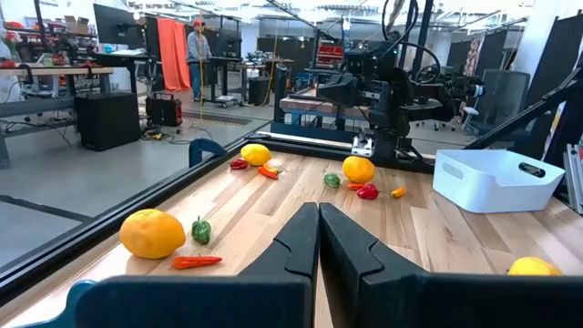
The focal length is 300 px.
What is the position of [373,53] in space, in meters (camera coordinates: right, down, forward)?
(0.155, -0.220, 0.572)

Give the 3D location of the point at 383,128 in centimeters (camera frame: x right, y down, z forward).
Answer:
(21.9, -9.1, 71.3)

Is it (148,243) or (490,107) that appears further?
(490,107)

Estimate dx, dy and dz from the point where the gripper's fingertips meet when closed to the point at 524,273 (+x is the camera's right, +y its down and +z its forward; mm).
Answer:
(243, 98, 210)

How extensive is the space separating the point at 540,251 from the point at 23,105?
3.983 meters

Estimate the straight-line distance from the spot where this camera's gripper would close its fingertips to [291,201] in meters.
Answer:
0.419

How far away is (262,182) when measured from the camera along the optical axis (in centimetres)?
59.6

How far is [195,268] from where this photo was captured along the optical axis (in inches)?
13.66

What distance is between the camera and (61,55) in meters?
3.328

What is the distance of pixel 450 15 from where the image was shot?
14.940 ft

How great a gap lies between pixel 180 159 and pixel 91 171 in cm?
82.7

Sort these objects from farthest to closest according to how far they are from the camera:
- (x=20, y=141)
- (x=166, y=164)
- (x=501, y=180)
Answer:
(x=20, y=141) → (x=166, y=164) → (x=501, y=180)

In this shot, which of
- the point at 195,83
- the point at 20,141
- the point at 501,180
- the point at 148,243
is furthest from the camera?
the point at 195,83

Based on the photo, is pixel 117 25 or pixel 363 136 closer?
pixel 363 136

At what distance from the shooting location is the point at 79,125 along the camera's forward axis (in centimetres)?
330.1

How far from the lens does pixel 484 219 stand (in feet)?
1.677

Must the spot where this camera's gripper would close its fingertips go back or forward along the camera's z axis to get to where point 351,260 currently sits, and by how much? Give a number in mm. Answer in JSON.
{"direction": "back", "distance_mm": 45}

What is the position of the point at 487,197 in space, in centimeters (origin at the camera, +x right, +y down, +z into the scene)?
(34.2, 5.4, 51.5)

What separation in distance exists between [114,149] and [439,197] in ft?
11.880

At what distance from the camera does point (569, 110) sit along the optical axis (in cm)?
60.5

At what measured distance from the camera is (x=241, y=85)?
18.150 feet

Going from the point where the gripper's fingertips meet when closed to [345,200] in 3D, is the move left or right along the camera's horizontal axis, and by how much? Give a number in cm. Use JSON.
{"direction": "right", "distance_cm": 8.7}

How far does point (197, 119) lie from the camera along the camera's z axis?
491.6 centimetres

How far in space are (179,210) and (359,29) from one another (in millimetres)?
4977

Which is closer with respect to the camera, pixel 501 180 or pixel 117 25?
pixel 501 180

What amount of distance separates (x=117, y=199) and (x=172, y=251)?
2304mm

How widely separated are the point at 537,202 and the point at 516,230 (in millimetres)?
119
